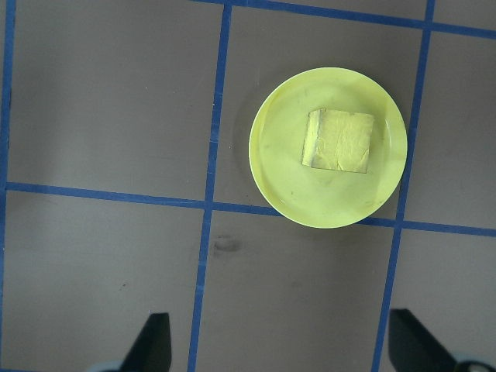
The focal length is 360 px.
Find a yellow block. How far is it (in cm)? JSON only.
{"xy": [336, 145], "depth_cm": 36.9}
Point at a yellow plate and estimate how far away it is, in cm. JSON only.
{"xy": [318, 198], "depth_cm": 43.5}
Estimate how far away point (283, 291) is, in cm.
45.0
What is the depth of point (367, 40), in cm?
41.8
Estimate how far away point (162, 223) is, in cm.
43.3
